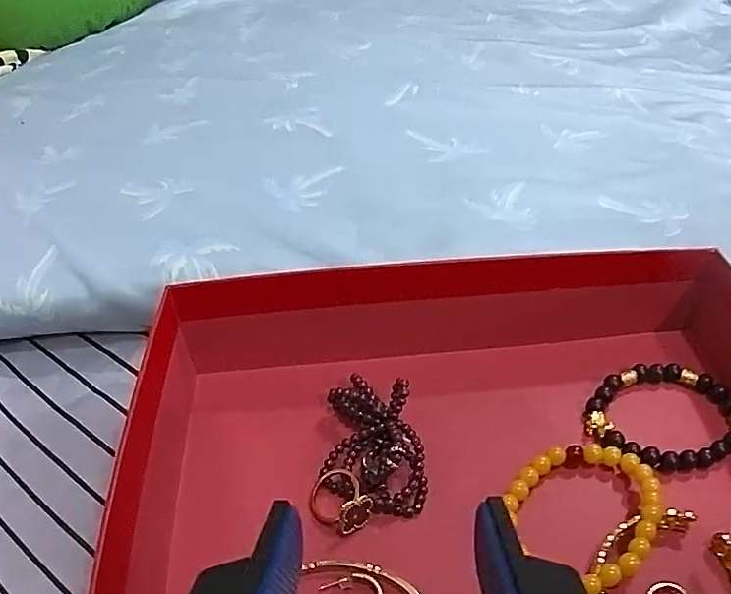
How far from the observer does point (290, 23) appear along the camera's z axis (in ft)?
1.99

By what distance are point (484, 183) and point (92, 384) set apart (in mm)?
221

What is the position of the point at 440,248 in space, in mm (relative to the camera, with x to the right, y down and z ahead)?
(33, -22, 271)

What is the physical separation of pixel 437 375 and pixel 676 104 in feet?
1.09

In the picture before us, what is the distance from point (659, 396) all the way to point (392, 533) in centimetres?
12.9

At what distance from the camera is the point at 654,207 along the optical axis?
296 millimetres

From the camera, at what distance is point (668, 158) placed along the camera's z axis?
339 mm

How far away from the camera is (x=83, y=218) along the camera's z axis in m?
0.30

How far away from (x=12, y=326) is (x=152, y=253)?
0.274ft

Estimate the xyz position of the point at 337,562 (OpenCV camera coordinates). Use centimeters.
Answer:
(-0.9, 8.6, 18.4)

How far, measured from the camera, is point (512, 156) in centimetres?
33.8

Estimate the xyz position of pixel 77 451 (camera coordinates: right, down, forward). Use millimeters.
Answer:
(-123, 63, 229)

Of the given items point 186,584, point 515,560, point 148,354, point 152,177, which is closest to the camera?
point 515,560

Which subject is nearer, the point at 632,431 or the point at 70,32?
the point at 632,431

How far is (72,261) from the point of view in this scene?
270mm

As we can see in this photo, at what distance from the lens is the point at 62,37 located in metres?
0.68

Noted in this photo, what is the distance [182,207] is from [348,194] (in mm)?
87

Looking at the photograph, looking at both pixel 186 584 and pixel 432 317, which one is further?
pixel 432 317

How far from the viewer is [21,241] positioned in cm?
28.8

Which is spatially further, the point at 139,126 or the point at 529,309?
the point at 139,126

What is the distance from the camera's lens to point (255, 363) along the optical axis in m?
0.26

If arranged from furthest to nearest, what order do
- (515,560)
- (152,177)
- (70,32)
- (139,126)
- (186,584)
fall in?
(70,32) → (139,126) → (152,177) → (186,584) → (515,560)

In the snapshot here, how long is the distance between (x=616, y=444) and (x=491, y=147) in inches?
7.87
